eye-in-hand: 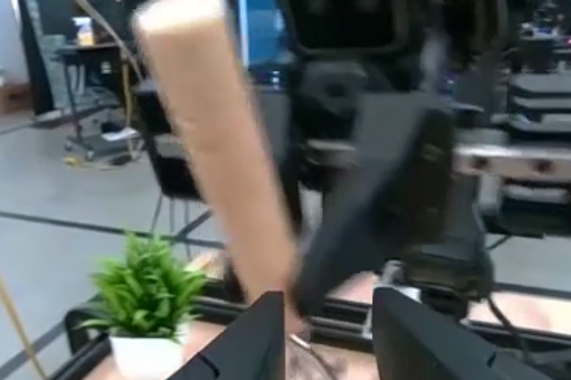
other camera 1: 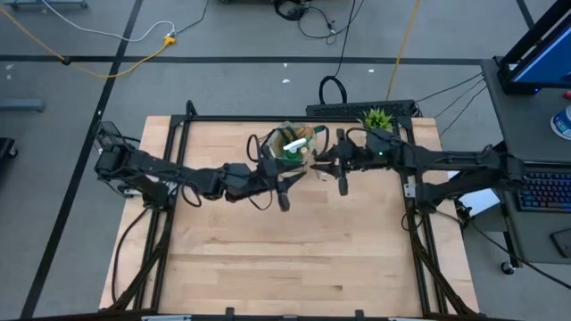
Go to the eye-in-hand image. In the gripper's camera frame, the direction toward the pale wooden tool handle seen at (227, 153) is up.
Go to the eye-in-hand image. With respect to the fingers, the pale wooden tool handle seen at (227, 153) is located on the left.
